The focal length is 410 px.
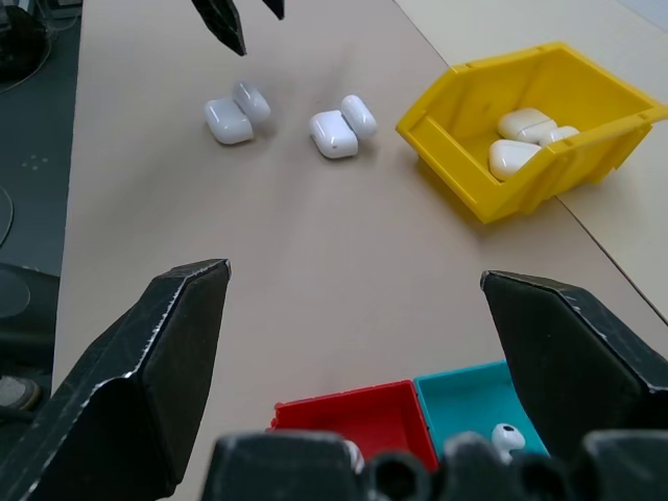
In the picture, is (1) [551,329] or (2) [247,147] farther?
(2) [247,147]

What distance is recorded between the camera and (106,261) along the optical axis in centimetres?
26.9

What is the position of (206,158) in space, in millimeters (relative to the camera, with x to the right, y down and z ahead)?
(-100, -78, 337)

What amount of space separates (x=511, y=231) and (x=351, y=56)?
272 mm

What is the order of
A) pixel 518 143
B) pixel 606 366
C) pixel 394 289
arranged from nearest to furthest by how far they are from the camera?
1. pixel 606 366
2. pixel 394 289
3. pixel 518 143

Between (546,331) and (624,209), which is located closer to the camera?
(546,331)

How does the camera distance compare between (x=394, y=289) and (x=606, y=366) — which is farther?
(x=394, y=289)

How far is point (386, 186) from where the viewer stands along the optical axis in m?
0.33

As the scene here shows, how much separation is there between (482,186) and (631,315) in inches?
4.93

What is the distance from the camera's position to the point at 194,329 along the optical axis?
74 millimetres

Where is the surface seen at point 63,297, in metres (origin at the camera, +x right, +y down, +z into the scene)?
(-0.161, 0.027, 0.249)

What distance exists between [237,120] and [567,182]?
0.868 feet

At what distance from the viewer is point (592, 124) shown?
1.172ft

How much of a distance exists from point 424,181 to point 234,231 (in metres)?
0.16

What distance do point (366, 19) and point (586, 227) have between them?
372mm

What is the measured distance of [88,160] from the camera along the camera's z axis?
328mm

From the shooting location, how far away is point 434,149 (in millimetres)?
318

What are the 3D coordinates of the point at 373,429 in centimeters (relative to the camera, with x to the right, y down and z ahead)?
(2.2, 8.8, 20.5)

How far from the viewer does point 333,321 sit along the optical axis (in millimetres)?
253

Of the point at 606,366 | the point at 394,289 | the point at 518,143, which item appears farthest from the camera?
the point at 518,143

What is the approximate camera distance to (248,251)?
282mm

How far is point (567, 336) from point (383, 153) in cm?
30.1

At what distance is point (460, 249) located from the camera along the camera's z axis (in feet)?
0.96
